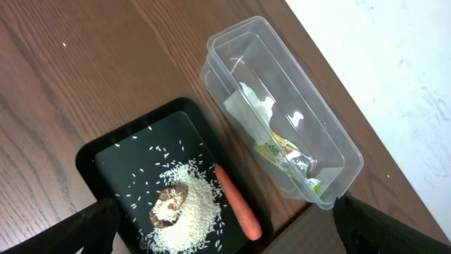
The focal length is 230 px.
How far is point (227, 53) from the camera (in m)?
0.439
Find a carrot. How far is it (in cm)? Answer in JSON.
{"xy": [249, 224], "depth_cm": 36.7}
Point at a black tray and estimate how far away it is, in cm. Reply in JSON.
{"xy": [107, 161], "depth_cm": 33.9}
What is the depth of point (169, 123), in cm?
38.7
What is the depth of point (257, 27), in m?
0.399
